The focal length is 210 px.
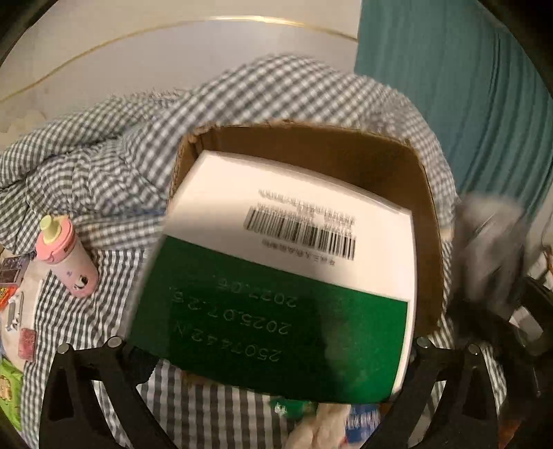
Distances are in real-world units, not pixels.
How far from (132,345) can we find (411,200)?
0.292 meters

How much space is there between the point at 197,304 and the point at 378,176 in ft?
0.964

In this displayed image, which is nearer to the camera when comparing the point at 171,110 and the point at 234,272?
the point at 234,272

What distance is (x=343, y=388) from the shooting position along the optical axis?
0.199 ft

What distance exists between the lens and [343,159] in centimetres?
23.4

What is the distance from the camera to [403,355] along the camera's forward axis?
0.066m

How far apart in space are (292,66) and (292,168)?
0.563 ft

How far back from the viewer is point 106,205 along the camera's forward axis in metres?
0.278

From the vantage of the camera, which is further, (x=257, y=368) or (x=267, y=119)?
(x=267, y=119)

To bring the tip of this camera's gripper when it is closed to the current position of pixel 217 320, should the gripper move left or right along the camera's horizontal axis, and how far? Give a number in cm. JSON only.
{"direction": "left", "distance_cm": 1.8}

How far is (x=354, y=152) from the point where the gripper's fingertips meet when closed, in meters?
0.185

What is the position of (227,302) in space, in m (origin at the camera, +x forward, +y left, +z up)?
(0.073, 0.015, -0.024)

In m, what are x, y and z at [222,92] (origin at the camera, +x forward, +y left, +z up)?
(0.233, 0.062, 0.193)

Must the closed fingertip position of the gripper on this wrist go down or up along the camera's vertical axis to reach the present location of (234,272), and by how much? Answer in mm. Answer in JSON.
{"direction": "up", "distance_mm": 21}

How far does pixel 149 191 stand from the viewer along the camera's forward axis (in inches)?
11.25

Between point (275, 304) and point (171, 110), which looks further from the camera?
point (171, 110)

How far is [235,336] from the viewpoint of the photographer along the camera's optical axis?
6.8 centimetres

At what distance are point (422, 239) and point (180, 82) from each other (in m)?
1.197

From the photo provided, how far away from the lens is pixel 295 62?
25.0cm

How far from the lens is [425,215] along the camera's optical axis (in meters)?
0.196

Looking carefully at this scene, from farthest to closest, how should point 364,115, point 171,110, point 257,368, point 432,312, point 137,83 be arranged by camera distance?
point 137,83 > point 364,115 > point 171,110 > point 432,312 > point 257,368

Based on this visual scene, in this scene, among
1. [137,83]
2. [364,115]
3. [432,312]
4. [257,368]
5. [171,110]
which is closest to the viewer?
[257,368]

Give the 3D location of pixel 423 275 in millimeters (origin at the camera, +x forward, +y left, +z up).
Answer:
(199, -181, -46)

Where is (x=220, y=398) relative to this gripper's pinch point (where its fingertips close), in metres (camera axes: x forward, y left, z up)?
(0.070, 0.059, -0.165)

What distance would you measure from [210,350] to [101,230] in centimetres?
38.4

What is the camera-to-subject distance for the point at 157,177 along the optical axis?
274 millimetres

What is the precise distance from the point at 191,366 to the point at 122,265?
1.182ft
